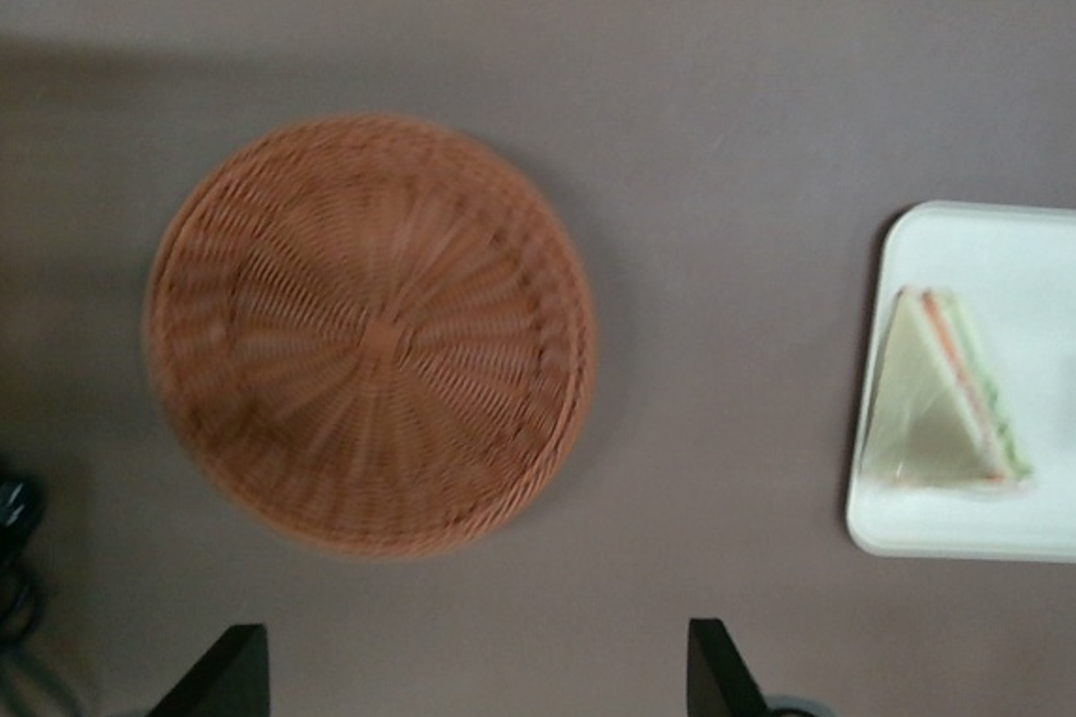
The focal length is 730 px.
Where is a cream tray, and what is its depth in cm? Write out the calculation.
Position in the image: (1028, 522)
Edge pixels: (1010, 560), (1022, 210)
Apparent size = sqrt((1022 - 1010)**2 + (560 - 210)**2) = 350 px
Actual size ~ 27.5 cm
Depth = focal length * actual size / apparent size = 730 * 27.5 / 350 = 57.4 cm
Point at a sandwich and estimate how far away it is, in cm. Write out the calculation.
Position in the image: (943, 398)
Edge pixels: (945, 488), (951, 295)
Apparent size = sqrt((951 - 945)**2 + (488 - 295)**2) = 193 px
Actual size ~ 14.9 cm
Depth = focal length * actual size / apparent size = 730 * 14.9 / 193 = 56.4 cm
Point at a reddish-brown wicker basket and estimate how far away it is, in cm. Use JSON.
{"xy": [372, 335], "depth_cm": 51.3}
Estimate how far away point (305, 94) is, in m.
0.49
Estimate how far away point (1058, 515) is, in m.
0.57
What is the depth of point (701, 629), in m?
0.14
